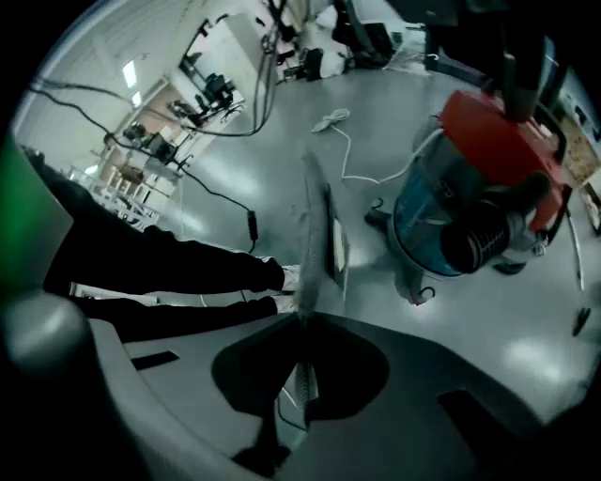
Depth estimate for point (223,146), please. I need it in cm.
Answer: 109.2 cm or so.
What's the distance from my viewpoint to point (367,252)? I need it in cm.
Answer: It's roughly 46.1 cm from the lens.
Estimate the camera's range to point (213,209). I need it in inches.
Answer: Roughly 31.3 in from the viewpoint.
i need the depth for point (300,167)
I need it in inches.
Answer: Roughly 26.4 in.
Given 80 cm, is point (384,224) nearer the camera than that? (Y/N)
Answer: Y
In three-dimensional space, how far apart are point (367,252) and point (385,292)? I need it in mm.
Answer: Roughly 145 mm.
